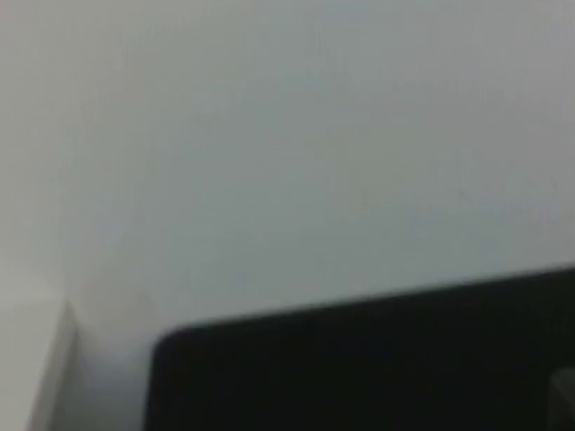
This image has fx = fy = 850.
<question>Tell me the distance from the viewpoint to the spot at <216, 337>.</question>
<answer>Approx. 76.1 centimetres.</answer>
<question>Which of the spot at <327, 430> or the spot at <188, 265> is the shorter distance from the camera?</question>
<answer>The spot at <327, 430>.</answer>
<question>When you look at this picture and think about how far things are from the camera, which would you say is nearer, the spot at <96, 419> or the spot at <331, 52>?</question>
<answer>The spot at <331, 52>.</answer>
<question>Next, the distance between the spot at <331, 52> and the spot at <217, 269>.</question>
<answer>Approx. 21.9 centimetres.</answer>
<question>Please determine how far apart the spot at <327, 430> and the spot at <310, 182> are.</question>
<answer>Approx. 20.3 centimetres.</answer>
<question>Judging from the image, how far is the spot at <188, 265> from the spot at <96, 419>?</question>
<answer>Approx. 20.1 centimetres.</answer>
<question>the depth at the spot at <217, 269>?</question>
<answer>Approx. 75.3 centimetres.</answer>
